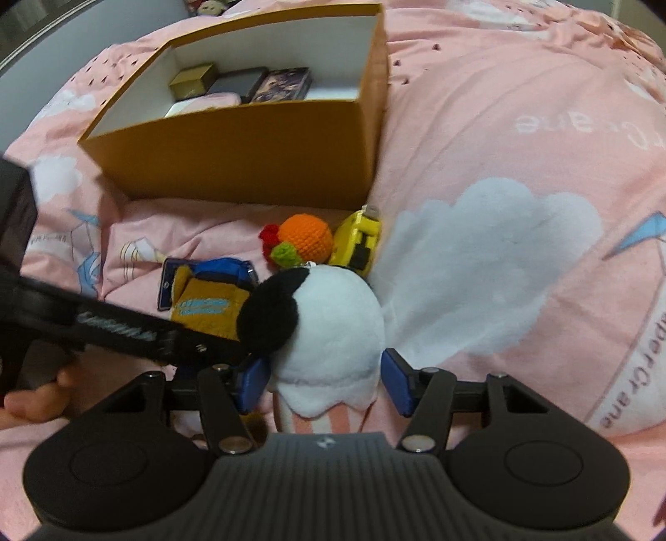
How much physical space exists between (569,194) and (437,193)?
0.078 meters

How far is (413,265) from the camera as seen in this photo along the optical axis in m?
0.173

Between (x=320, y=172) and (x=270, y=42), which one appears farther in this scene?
(x=270, y=42)

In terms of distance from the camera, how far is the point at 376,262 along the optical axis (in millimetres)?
208

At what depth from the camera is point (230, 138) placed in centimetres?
20.6

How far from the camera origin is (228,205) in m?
0.290

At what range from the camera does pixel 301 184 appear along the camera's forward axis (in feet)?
0.807

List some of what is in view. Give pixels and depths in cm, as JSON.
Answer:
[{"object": "orange crocheted ball", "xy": [306, 235], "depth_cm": 22.4}, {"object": "pink quilt", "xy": [520, 167], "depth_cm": 12.9}]

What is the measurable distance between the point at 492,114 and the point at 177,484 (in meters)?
0.223

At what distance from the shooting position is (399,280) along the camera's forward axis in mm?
182

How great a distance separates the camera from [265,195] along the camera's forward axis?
27.0 cm

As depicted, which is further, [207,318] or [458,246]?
[207,318]

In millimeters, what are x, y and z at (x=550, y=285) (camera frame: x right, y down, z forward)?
(89, 2, 102)

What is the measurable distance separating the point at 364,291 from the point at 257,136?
0.460ft

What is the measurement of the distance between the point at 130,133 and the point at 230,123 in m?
0.107

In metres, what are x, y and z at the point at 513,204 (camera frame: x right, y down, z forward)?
(0.089, -0.037, 0.127)

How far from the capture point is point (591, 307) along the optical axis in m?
0.081

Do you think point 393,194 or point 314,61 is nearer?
point 393,194
